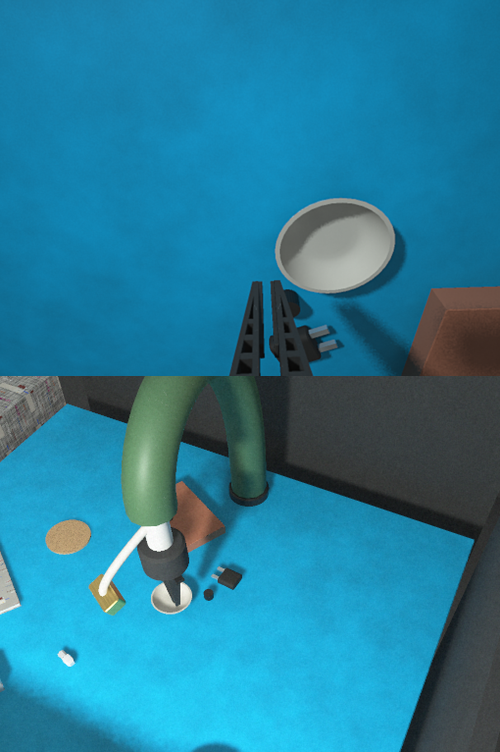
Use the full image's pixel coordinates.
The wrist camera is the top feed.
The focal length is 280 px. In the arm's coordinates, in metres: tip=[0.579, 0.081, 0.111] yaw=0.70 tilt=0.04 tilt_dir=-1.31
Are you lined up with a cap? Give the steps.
Cap: pixel (293, 302)
Spot straight below the gripper: (265, 221)
Offset right in the picture ≈ 0.020 m
Offset up in the picture ≈ -0.066 m
Picture right, in the arm's axes = (cos(yaw), sin(yaw)) = (cos(0.70), sin(0.70)) = (0.765, 0.644)
Picture up, in the arm's axes = (-sin(yaw), cos(yaw)) = (-0.644, 0.765)
Move = offset right × picture right + offset up × picture up = 0.020 × (0.765, 0.644) + (-0.066) × (-0.644, 0.765) = (0.058, -0.038) m
New position = tip + move = (0.579, 0.081) + (0.058, -0.038) = (0.637, 0.043) m
Length of the move = √(0.058² + (-0.038)²) = 0.069 m
Lined up (within 0.02 m)? 0.069 ≥ 0.02, so no
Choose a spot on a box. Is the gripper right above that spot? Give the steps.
Box: pixel (470, 344)
Spot straight below the gripper: (265, 221)
Offset right in the picture ≈ 0.166 m
Offset up in the picture ≈ -0.111 m
Picture right, in the arm's axes = (cos(yaw), sin(yaw)) = (cos(0.70), sin(0.70)) = (0.765, 0.644)
Picture up, in the arm's axes = (-sin(yaw), cos(yaw)) = (-0.644, 0.765)
Move = offset right × picture right + offset up × picture up = 0.166 × (0.765, 0.644) + (-0.111) × (-0.644, 0.765) = (0.198, 0.022) m
New position = tip + move = (0.579, 0.081) + (0.198, 0.022) = (0.777, 0.103) m
Length of the move = √(0.198² + 0.022²) = 0.199 m
Lined up (within 0.02 m)? 0.199 ≥ 0.02, so no
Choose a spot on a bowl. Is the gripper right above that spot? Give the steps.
Bowl: pixel (335, 245)
Spot straight below the gripper: (265, 221)
Offset right in the picture ≈ 0.050 m
Offset up in the picture ≈ -0.020 m
Picture right, in the arm's axes = (cos(yaw), sin(yaw)) = (cos(0.70), sin(0.70)) = (0.765, 0.644)
Picture up, in the arm's axes = (-sin(yaw), cos(yaw)) = (-0.644, 0.765)
Move = offset right × picture right + offset up × picture up = 0.050 × (0.765, 0.644) + (-0.020) × (-0.644, 0.765) = (0.051, 0.017) m
New position = tip + move = (0.579, 0.081) + (0.051, 0.017) = (0.630, 0.098) m
Length of the move = √(0.051² + 0.017²) = 0.054 m
Lined up (within 0.02 m)? 0.054 ≥ 0.02, so no
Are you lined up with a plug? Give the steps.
Plug: pixel (310, 342)
Spot straight below the gripper: (265, 221)
Offset right in the picture ≈ 0.035 m
Offset up in the picture ≈ -0.115 m
Picture right, in the arm's axes = (cos(yaw), sin(yaw)) = (cos(0.70), sin(0.70)) = (0.765, 0.644)
Picture up, in the arm's axes = (-sin(yaw), cos(yaw)) = (-0.644, 0.765)
Move = offset right × picture right + offset up × picture up = 0.035 × (0.765, 0.644) + (-0.115) × (-0.644, 0.765) = (0.101, -0.065) m
New position = tip + move = (0.579, 0.081) + (0.101, -0.065) = (0.680, 0.016) m
Length of the move = √(0.101² + (-0.065)²) = 0.120 m
Lined up (within 0.02 m)? 0.120 ≥ 0.02, so no
